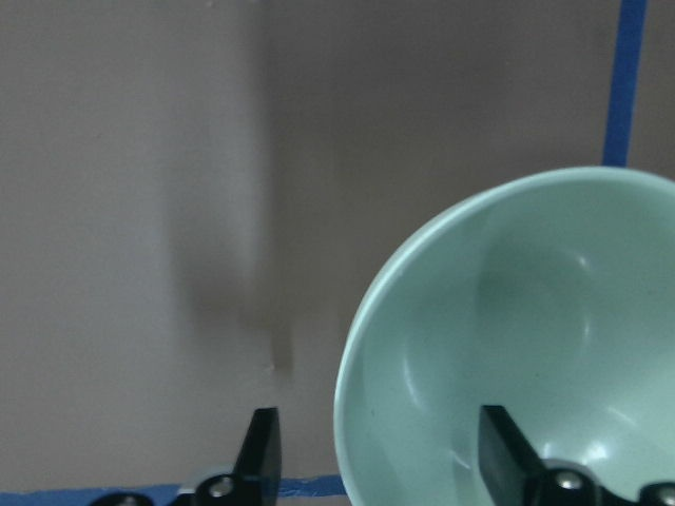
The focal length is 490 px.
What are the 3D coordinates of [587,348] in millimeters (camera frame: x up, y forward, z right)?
(-35, 183, 93)

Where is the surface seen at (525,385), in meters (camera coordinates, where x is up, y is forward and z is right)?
(-0.050, 0.187, 0.071)

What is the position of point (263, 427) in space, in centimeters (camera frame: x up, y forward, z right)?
(-4.5, 12.8, -2.0)

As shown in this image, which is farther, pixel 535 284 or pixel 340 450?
pixel 535 284

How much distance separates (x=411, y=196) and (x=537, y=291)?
0.191ft

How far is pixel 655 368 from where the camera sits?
0.564 ft

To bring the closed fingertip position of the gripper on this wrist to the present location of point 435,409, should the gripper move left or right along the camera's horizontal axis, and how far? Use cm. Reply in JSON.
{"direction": "right", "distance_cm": 2.3}

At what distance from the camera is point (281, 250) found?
0.588 ft

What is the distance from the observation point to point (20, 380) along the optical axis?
0.18 meters

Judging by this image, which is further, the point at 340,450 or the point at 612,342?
the point at 612,342

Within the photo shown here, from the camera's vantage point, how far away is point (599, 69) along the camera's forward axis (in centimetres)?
17.6

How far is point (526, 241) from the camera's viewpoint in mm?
170

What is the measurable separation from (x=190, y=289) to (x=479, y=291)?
106mm

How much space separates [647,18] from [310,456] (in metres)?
0.21

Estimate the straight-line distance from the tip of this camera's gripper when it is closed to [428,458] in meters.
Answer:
0.03

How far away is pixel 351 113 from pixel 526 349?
0.359ft

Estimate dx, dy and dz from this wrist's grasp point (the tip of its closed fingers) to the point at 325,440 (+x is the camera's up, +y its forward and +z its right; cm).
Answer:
(-1.8, 3.8, -1.8)

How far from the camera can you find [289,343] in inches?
7.40

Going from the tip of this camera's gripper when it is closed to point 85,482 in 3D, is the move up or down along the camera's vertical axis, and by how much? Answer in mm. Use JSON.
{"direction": "down", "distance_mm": 33}

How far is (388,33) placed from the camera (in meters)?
0.17

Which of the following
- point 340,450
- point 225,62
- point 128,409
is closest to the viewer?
point 340,450

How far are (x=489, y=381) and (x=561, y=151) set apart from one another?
0.09 metres

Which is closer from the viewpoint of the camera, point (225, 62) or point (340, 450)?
point (340, 450)

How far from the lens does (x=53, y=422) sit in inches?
7.32

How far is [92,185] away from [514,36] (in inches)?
6.11

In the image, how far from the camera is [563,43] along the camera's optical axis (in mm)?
173

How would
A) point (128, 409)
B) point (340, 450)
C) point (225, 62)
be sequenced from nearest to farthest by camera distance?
1. point (340, 450)
2. point (225, 62)
3. point (128, 409)
